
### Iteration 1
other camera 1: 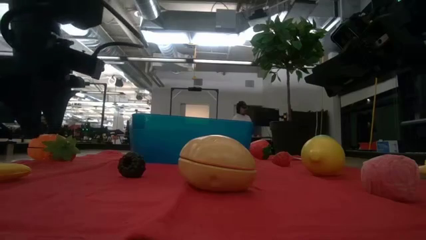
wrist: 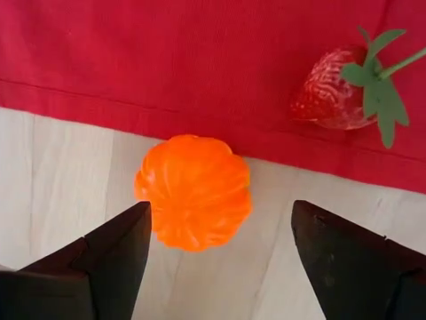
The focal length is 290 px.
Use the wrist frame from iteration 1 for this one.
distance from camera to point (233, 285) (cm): 15.0

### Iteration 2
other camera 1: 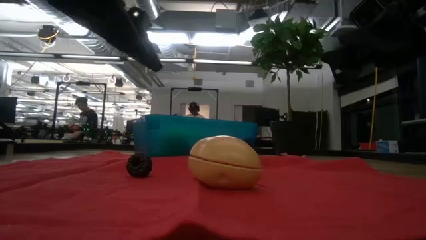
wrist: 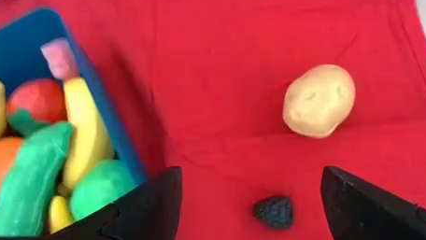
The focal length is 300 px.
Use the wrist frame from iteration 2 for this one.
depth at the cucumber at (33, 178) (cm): 19.1
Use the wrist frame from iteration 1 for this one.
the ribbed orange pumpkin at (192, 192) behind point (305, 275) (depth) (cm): 2.0
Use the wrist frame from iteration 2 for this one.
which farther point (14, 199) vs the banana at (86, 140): banana at (86, 140)
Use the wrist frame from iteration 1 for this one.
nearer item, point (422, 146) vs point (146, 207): point (146, 207)
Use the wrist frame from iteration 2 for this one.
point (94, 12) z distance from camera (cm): 30.4
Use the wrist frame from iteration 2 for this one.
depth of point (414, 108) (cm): 22.1
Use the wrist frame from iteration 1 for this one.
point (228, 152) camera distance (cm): 11.9
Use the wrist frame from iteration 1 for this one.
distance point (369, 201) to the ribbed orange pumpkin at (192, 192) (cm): 8.1
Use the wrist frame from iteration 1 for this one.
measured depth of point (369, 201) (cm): 13.3
